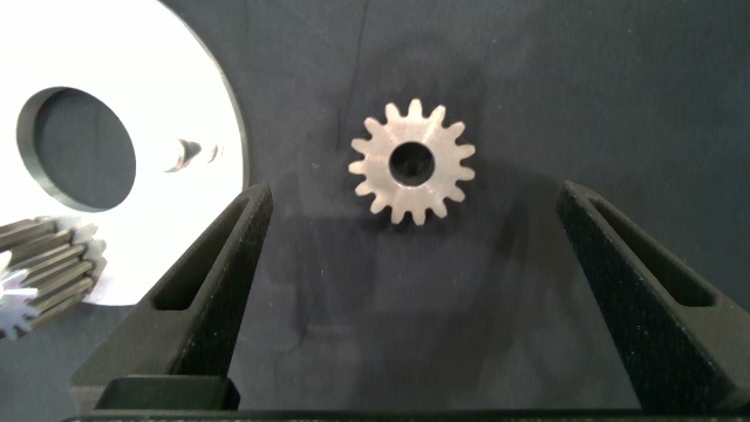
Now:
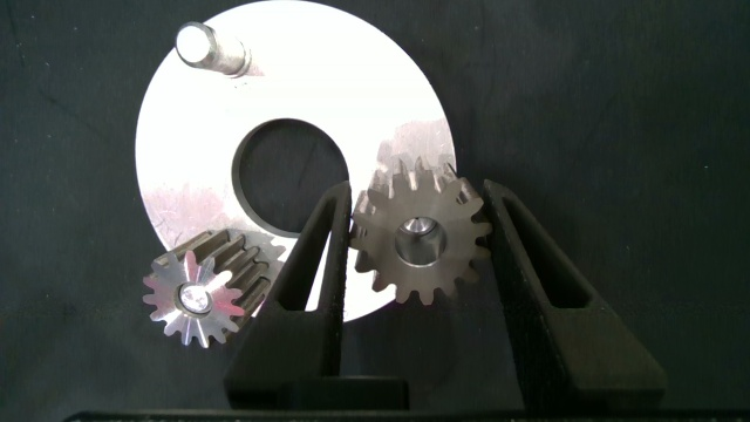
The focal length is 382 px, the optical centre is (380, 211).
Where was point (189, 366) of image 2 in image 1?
[62, 369]
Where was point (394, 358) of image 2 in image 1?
[251, 318]
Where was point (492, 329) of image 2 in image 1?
[336, 268]
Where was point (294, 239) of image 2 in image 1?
[104, 213]
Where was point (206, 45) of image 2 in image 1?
out of view
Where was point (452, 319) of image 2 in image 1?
[293, 265]
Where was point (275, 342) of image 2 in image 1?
on the gripper
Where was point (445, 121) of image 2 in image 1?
[204, 52]
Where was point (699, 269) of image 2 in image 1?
[522, 155]
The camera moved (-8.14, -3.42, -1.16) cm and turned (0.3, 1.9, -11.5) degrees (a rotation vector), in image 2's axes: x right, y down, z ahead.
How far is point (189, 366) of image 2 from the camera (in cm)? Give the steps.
Same point in image 1: (62, 369)
Lens distortion: small
Corrected for the turn = (62, 369) rotated by (-0.3, -1.9, 11.5) degrees = (13, 306)
Parallax in x = 13 - 189 = -176 px
Pixels from centre = 13 - 380 = -367 px
Depth = (focal length * move right - pixels from centre * move ahead) / parallax = (382 * (-8.14) - (-367) * (-1.16)) / (-176) = (-3109.48 - 425.72) / (-176) = -3535.2 / (-176) = 20.1 cm
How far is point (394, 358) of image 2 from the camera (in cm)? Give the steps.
Same point in image 1: (251, 318)
Lens distortion: small
Corrected for the turn = (251, 318) rotated by (-0.3, -1.9, 11.5) degrees = (217, 292)
Parallax in x = 217 - 394 = -177 px
Pixels from centre = 217 - 380 = -163 px
Depth = (focal length * move right - pixels from centre * move ahead) / parallax = (382 * (-8.14) - (-163) * (-1.16)) / (-177) = (-3109.48 - 189.08) / (-177) = -3298.56 / (-177) = 18.6 cm
